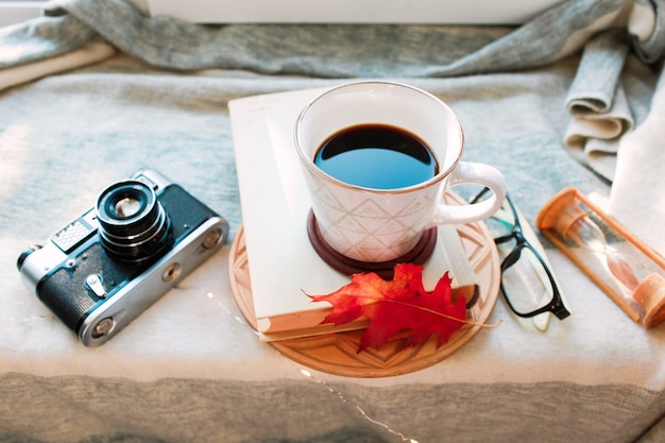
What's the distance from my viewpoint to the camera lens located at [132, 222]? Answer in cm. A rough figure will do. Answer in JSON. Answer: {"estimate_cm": 60}
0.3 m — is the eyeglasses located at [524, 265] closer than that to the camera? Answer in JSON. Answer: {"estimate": false}
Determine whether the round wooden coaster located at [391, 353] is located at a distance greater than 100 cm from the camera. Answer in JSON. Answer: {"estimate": false}
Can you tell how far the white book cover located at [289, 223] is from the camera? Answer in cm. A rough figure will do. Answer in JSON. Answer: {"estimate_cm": 63}
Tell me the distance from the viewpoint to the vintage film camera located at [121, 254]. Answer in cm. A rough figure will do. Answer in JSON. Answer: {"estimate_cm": 62}
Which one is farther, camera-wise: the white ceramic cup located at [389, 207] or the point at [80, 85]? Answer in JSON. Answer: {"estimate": "point at [80, 85]"}
